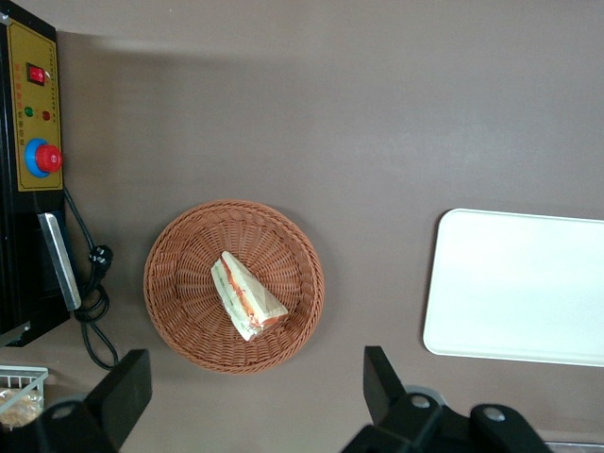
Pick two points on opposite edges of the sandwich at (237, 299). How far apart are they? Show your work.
Real span ≈ 6.8 cm
Opposite edges: (226, 311), (257, 280)
Span in pixels = sqrt((257 - 226)^2 + (311 - 280)^2) = 44 px
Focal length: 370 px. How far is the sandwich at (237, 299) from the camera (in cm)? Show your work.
Depth = focal length * real span / span in pixels = 370 * 6.8 / 44 = 57.2 cm
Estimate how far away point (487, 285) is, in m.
0.642
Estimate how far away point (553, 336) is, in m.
0.655
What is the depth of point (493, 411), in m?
0.099
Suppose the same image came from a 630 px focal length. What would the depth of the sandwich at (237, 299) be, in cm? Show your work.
Depth = focal length * real span / span in pixels = 630 * 6.8 / 44 = 97.4 cm
